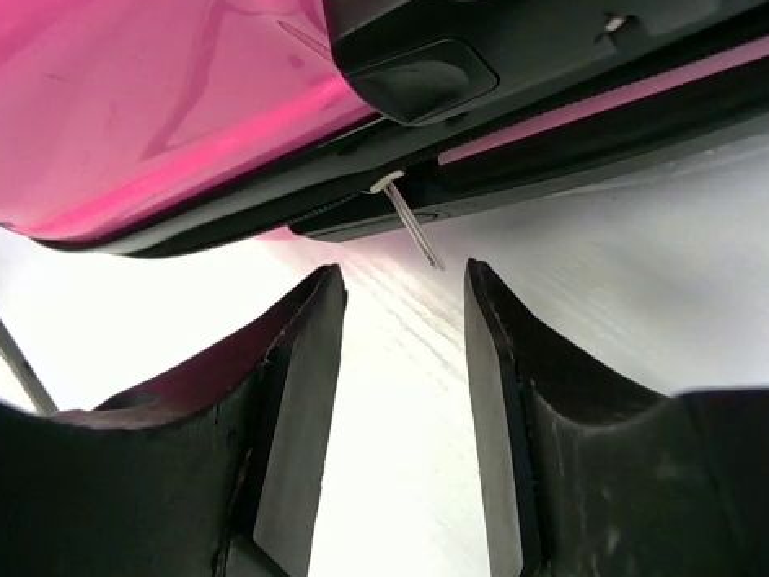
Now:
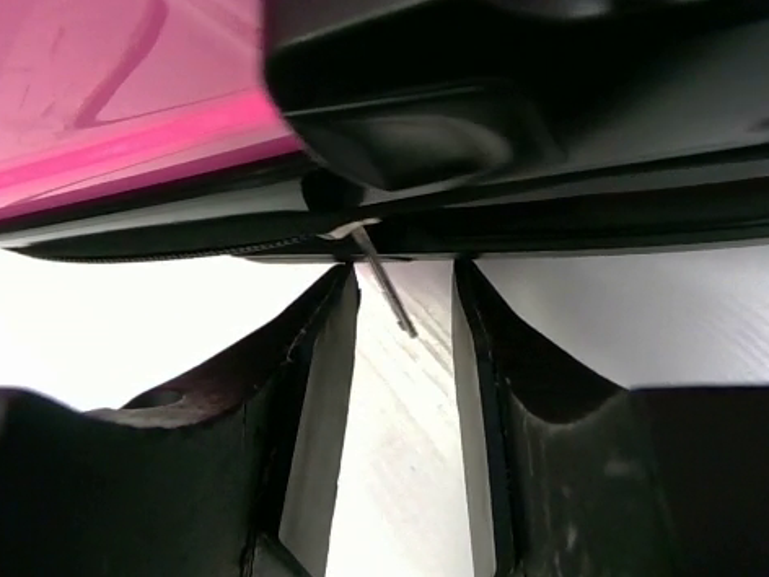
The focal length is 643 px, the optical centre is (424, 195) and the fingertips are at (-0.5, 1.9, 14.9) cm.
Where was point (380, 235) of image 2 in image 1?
[406, 193]
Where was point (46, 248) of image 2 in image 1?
[153, 248]
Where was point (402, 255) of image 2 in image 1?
[426, 209]
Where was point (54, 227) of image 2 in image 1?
[159, 226]
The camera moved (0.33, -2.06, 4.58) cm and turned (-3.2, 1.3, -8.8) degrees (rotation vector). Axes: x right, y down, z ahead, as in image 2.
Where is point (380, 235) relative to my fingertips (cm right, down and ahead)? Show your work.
In image 1: (406, 193)
Lens distortion: small
With the camera's turn undone = (406, 193) rotated by (3.2, -1.3, 8.8) degrees = (395, 153)
Parallax in y = 153 - 235 = -82 px
Pixels from centre = 153 - 195 = -42 px
Depth = (focal length × move down - pixels from centre × move ahead) / parallax = (643 × (-2.06) - (-42) × 4.58) / (-82) = (-1324.58 - (-192.36)) / (-82) = -1132.22 / (-82) = 13.8 cm
Right of the camera = (x - centre x) × depth / focal length = (380 - 424) × 13.8 / 643 = -0.9 cm
Down from the camera = (y - centre y) × depth / focal length = (235 - 195) × 13.8 / 643 = 0.9 cm
From the fingertips = (right, down, depth) - fingertips = (-0.9, 0.9, 13.8) - (-0.5, 1.9, 14.9) = (-0.4, -1.0, -1.1) cm
Is that point where the fingertips would close? maybe
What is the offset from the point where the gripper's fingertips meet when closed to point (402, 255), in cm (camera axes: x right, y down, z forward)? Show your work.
In image 1: (426, 209)
Lens distortion: small
With the camera's turn undone = (426, 209) rotated by (3.2, -1.3, 8.8) degrees = (412, 172)
Parallax in y = 172 - 255 = -83 px
Pixels from centre = 172 - 195 = -23 px
Depth = (focal length × move down - pixels from centre × move ahead) / parallax = (643 × (-2.06) - (-23) × 4.58) / (-83) = (-1324.58 - (-105.34)) / (-83) = -1219.24 / (-83) = 14.7 cm
Right of the camera = (x - centre x) × depth / focal length = (402 - 424) × 14.7 / 643 = -0.5 cm
Down from the camera = (y - centre y) × depth / focal length = (255 - 195) × 14.7 / 643 = 1.4 cm
From the fingertips = (right, down, depth) - fingertips = (-0.5, 1.4, 14.7) - (-0.5, 1.9, 14.9) = (0.0, -0.5, -0.2) cm
Is that point where the fingertips would close? yes
